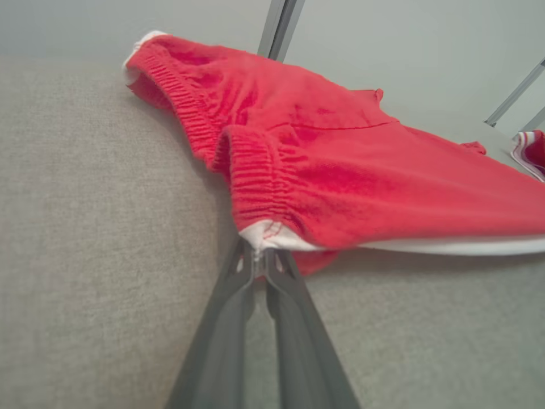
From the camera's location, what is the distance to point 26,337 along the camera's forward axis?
8.1 cm

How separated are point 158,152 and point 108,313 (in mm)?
98

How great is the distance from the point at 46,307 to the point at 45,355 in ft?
0.054

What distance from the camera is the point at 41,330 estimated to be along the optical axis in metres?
0.084

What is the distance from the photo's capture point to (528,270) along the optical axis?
20.1 cm

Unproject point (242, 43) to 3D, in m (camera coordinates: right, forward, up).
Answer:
(-0.060, 0.553, 0.318)

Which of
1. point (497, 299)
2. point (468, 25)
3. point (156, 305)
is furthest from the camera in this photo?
point (468, 25)

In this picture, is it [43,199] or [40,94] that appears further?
[40,94]

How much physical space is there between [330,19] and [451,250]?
1.998ft

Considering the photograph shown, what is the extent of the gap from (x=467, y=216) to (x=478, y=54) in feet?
3.115

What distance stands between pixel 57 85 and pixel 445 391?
28.6cm

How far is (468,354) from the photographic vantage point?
134 mm

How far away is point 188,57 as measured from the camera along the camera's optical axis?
19.6 centimetres

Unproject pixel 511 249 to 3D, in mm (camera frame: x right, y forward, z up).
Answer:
(153, 175, -28)

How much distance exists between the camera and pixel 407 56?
742 mm

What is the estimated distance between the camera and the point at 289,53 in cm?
62.0

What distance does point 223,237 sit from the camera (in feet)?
0.432

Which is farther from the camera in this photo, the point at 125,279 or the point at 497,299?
the point at 497,299

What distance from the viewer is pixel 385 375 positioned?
11.3 centimetres

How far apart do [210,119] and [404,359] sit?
0.161 m

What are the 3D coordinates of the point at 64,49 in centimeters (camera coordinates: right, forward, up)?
(-33.6, 43.4, 25.1)

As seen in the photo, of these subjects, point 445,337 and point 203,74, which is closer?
point 445,337

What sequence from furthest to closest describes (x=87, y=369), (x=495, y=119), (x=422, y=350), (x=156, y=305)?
(x=495, y=119) > (x=422, y=350) > (x=156, y=305) > (x=87, y=369)
